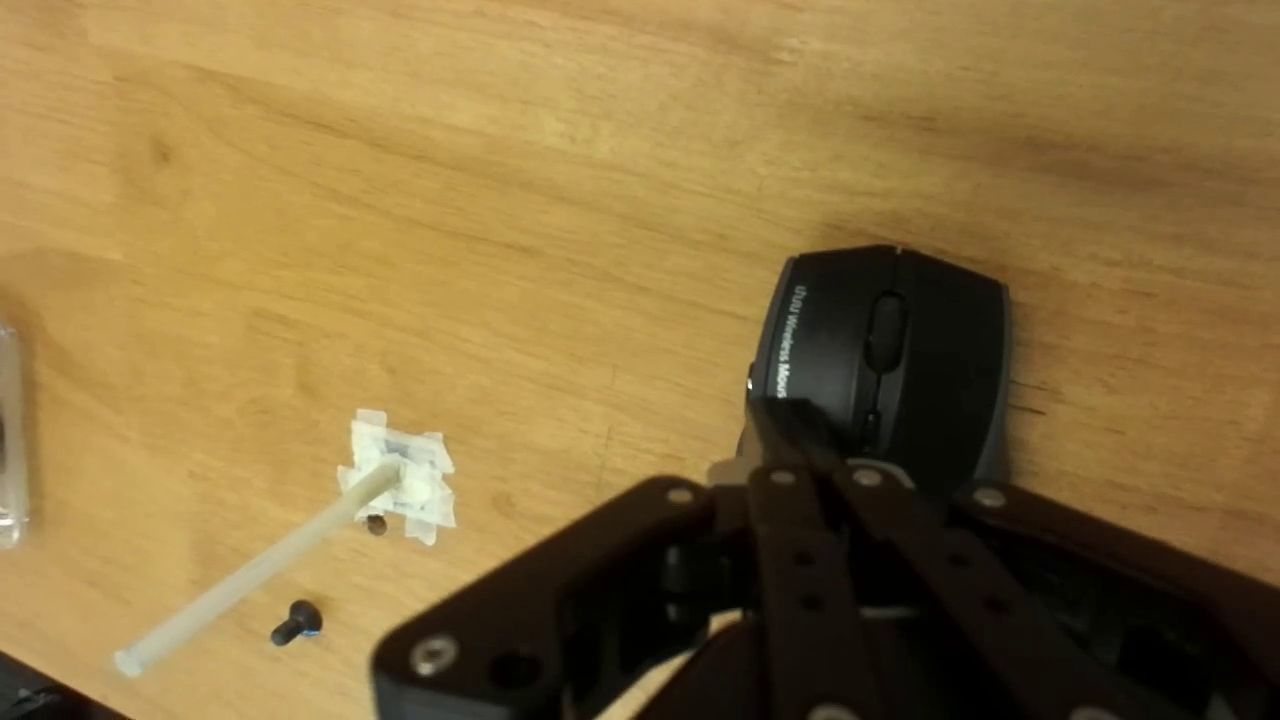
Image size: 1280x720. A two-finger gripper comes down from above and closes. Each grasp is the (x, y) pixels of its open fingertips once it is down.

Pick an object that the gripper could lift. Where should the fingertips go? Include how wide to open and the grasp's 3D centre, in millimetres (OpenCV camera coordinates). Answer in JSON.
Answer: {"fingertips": [[192, 565], [273, 600]], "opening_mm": 28, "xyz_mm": [-113, 60, 203]}

